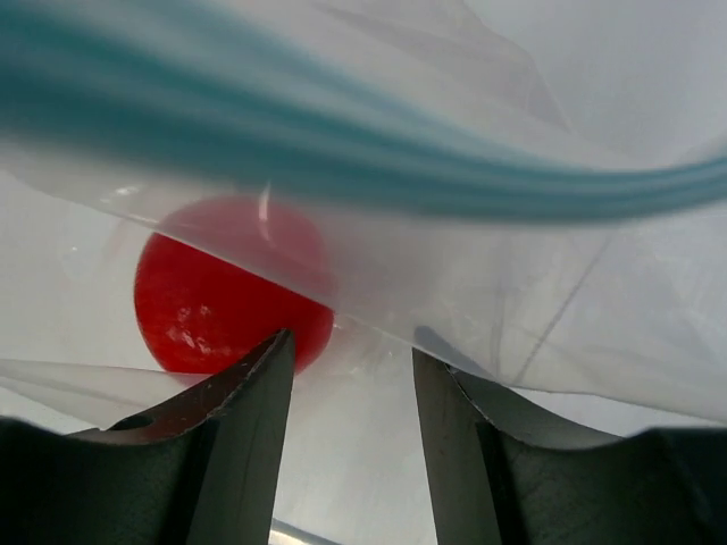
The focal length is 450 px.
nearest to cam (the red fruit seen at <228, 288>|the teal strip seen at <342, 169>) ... The red fruit
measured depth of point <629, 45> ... 18 cm
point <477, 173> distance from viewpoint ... 20 cm
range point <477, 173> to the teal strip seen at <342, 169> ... 6 cm
